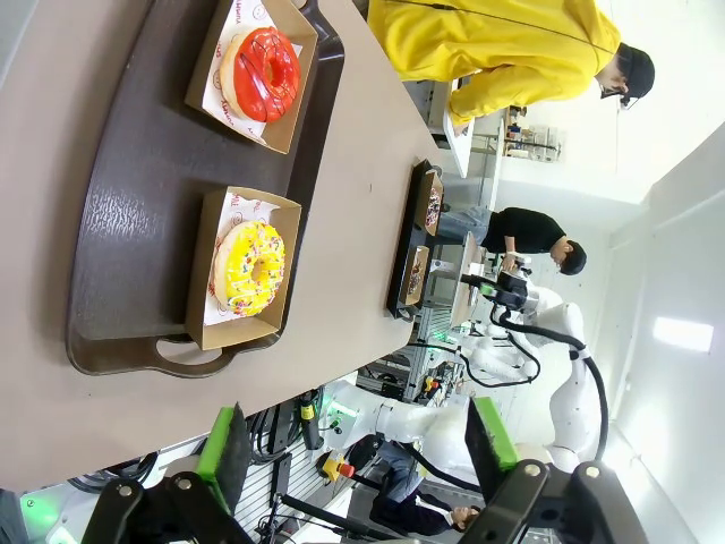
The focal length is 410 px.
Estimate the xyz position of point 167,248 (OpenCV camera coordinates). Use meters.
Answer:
(-0.163, -0.024, 0.318)

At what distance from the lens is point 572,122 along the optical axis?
14.065 feet

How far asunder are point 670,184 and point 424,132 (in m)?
3.704

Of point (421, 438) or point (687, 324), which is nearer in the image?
point (421, 438)

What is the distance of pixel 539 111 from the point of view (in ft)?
14.719

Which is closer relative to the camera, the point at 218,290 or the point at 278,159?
the point at 218,290

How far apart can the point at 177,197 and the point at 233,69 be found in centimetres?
11.7

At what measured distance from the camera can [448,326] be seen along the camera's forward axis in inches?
119.00

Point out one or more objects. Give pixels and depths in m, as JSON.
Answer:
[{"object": "yellow sprinkled donut", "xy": [250, 269], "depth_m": 0.384}, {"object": "glossy red donut", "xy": [262, 76], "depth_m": 0.322}]

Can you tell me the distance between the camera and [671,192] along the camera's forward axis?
3.131 m

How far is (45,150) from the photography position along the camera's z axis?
197 mm

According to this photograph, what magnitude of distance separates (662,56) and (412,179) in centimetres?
381.0

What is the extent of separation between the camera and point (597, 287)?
4444 mm

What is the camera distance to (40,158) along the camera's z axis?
0.194 metres

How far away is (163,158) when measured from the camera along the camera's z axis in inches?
11.54

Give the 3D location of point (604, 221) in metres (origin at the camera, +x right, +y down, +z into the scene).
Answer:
(2.903, -0.667, 4.291)

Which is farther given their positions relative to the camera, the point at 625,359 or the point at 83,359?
the point at 625,359

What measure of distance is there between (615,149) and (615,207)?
71.3 centimetres
